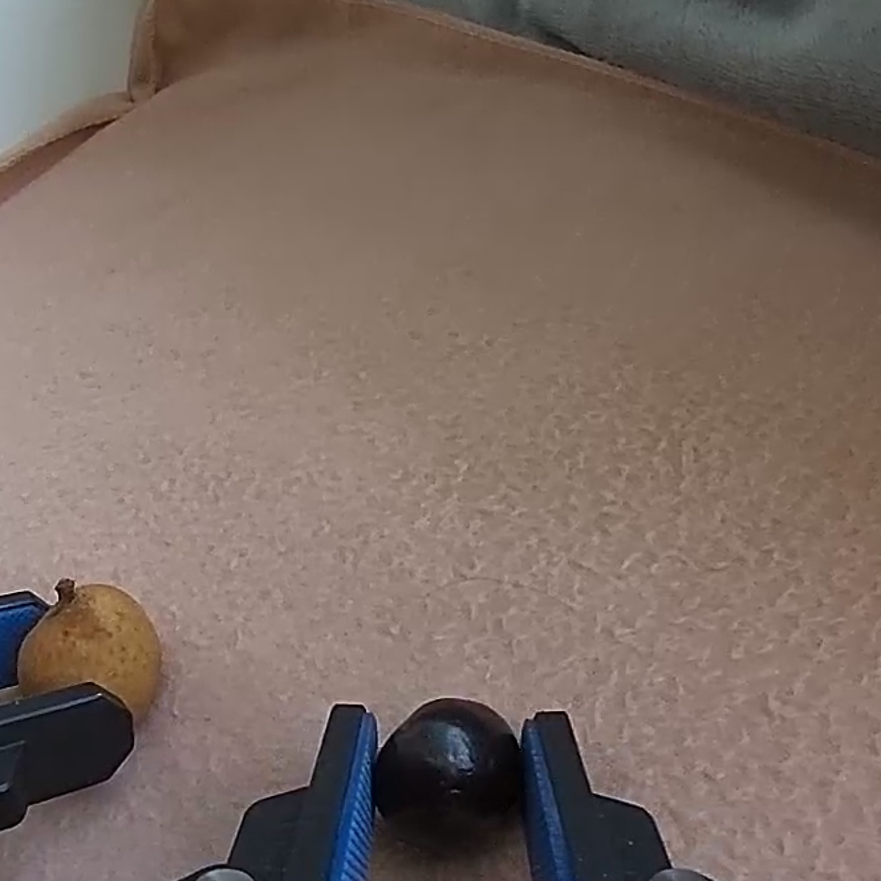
Question: how wide the small dark round fruit at (446,776) is?
Answer: 0.023 m

Question: Where along the depth axis is the brown fruit at (94,640), counting from the camera?
A. 0.132 m B. 0.275 m C. 0.063 m D. 0.030 m
Answer: A

Question: What's the z-distance of the small dark round fruit at (446,776) from the camera?
A. 0.111 m B. 0.070 m
Answer: A

